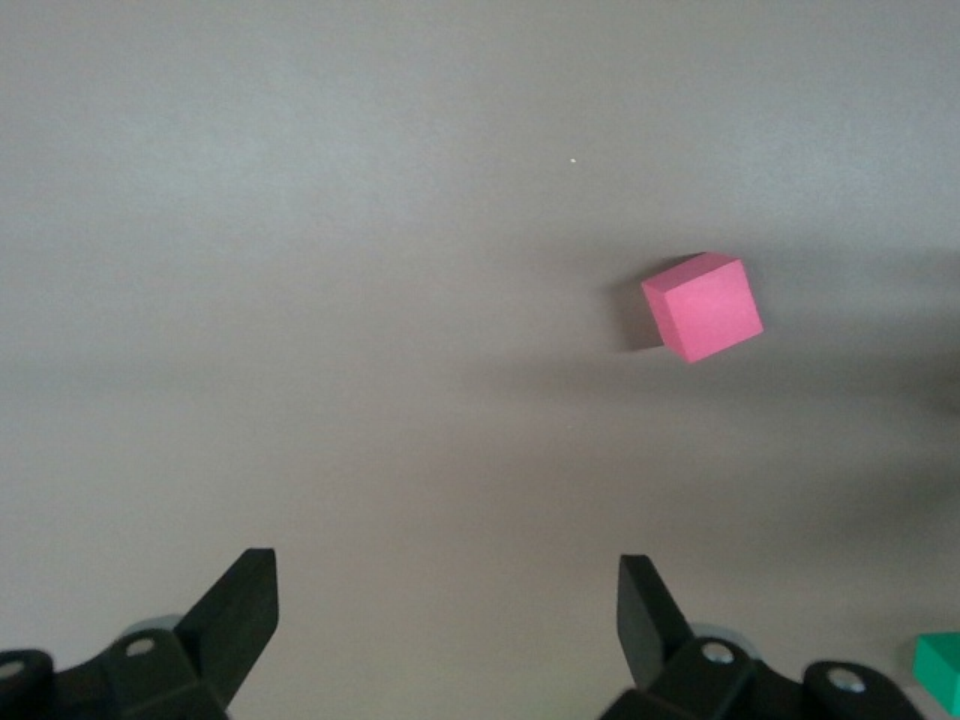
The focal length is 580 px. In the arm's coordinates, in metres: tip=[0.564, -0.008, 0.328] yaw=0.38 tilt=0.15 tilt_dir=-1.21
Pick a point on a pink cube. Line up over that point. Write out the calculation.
Pink cube: at (701, 300)
Going straight down, the gripper lands at: (472, 346)
Gap right in the picture: about 0.169 m
Gap up in the picture: about 0.043 m
Picture right, in the arm's axes = (cos(yaw), sin(yaw)) = (cos(0.38), sin(0.38)) = (0.929, 0.371)
Picture up, in the arm's axes = (-sin(yaw), cos(yaw)) = (-0.371, 0.929)
Move = gap right * picture right + gap up * picture up = 0.169 * (0.929, 0.371) + 0.043 * (-0.371, 0.929) = (0.141, 0.103) m
Target = tip + move = (0.564, -0.008) + (0.141, 0.103) = (0.705, 0.095) m
Distance to move = sqrt(0.141^2 + 0.103^2) = 0.175 m
Lined up already (within 0.02 m)? 0.175 >= 0.02, so no
